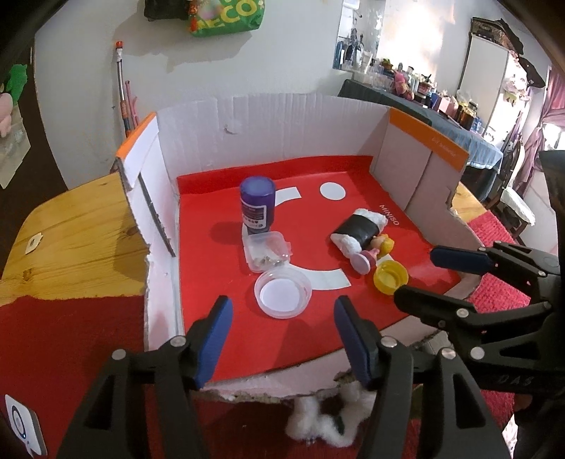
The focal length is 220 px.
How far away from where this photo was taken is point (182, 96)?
821 mm

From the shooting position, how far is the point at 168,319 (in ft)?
0.411

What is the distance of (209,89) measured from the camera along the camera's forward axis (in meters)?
0.848

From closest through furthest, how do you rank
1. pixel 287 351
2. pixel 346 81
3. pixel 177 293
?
pixel 287 351 → pixel 177 293 → pixel 346 81

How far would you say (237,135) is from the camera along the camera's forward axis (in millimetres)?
201

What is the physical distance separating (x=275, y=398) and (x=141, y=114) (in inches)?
50.18

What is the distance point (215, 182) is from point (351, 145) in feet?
0.573

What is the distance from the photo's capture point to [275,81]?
920 mm

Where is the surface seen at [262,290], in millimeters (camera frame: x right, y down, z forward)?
(-16, 34, 157)

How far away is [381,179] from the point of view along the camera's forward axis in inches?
10.71

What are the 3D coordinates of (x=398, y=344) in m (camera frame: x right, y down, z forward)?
(0.045, 0.039, 0.069)

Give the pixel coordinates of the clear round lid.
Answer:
[283, 292]

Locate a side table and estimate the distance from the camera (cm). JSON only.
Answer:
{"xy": [441, 117], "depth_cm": 77.2}

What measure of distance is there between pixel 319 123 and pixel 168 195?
18.1 centimetres

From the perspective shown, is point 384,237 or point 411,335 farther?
point 384,237

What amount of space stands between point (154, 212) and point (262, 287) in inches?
3.96

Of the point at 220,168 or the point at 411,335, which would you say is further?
the point at 220,168

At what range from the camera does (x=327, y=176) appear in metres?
0.266

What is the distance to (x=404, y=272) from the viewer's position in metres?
0.165
